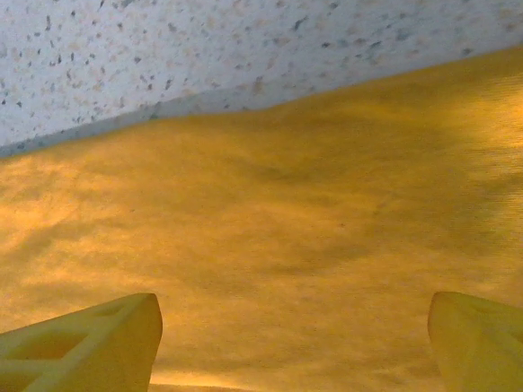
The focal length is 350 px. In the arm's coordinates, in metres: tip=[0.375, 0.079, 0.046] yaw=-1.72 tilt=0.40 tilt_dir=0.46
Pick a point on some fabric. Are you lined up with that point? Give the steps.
Fabric: at (294, 232)
Where the gripper would land: (315, 265)
Error right in the picture: about -0.008 m
Error up in the picture: about 0.012 m
Picture right, in the arm's axes = (cos(yaw), sin(yaw)) = (cos(-1.72), sin(-1.72)) = (-0.149, -0.989)
Picture up, in the arm's axes = (-sin(yaw), cos(yaw)) = (0.989, -0.149)
Move = error right * picture right + error up * picture up = -0.008 * (-0.149, -0.989) + 0.012 * (0.989, -0.149) = (0.013, 0.006) m
New position = tip + move = (0.375, 0.079) + (0.013, 0.006) = (0.388, 0.085) m
Distance to move = sqrt(0.013^2 + 0.006^2) = 0.014 m
Lined up (within 0.02 m)? 0.014 < 0.02, so yes
